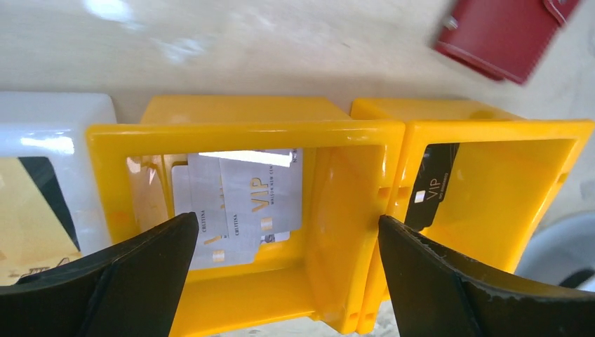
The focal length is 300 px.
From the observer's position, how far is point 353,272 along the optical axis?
167 mm

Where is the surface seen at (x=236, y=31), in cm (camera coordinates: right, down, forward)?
(-3.6, -7.6, 16.3)

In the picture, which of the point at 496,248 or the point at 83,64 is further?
the point at 496,248

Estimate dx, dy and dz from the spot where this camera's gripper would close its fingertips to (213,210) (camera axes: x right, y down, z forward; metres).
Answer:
(-0.051, 0.002, 0.053)

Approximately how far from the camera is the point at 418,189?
0.22m

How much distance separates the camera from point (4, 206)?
0.17 meters

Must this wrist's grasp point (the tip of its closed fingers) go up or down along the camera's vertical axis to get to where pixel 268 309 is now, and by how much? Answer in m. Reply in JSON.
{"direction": "down", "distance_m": 0.076}

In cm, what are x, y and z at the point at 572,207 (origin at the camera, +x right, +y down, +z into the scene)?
(30.8, 4.1, 34.0)

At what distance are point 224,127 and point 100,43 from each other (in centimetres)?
9.6

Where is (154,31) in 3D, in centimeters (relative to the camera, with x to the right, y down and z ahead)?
(-7.6, -7.1, 15.2)

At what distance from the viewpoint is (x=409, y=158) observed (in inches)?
5.38

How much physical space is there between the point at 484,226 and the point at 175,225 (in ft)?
0.69

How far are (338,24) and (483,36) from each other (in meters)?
0.09

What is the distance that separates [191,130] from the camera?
0.10 meters

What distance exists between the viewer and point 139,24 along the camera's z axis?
0.15 meters

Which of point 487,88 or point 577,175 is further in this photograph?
point 577,175

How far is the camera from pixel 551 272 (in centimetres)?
36.2

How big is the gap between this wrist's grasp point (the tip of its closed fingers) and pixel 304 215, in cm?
8.1

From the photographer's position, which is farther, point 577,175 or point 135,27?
point 577,175

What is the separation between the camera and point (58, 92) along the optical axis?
15.3cm

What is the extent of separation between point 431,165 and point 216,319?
0.612 feet

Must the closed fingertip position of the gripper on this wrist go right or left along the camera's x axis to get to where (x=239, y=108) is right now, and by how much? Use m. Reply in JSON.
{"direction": "left", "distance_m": 0.025}

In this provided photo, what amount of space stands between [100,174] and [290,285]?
171mm

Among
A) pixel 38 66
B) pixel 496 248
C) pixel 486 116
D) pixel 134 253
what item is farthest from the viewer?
pixel 496 248

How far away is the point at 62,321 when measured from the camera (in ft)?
0.21

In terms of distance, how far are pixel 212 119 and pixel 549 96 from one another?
0.27m

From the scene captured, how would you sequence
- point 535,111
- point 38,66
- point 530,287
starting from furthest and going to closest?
point 535,111
point 38,66
point 530,287
